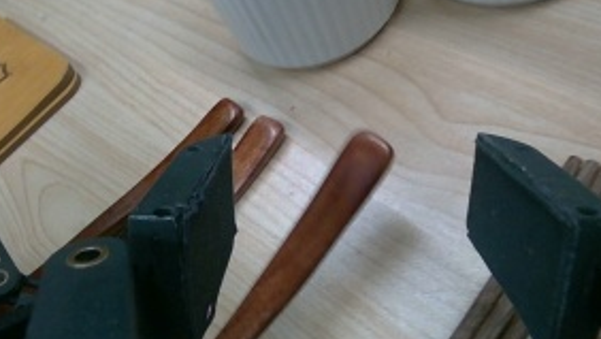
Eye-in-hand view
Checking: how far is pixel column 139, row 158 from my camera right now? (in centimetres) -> 21.6 cm
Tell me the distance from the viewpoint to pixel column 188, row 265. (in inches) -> 2.8 in
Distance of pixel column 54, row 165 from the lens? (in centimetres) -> 23.5 cm
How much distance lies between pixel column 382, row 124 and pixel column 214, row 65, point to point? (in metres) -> 0.099 m
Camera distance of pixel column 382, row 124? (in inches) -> 7.1 in
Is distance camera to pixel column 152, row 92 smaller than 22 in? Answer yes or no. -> yes
